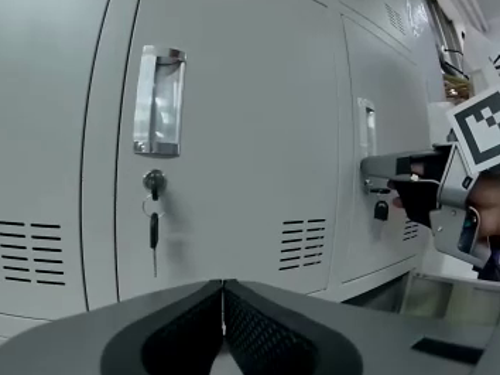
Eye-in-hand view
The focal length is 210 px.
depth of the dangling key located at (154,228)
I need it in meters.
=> It's 0.157 meters away.
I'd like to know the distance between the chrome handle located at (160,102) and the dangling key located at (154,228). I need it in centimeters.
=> I get 11.4 centimeters.
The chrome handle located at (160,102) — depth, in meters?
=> Maybe 0.190 meters.
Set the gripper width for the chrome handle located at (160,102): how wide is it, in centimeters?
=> I'd put it at 4.2 centimeters.
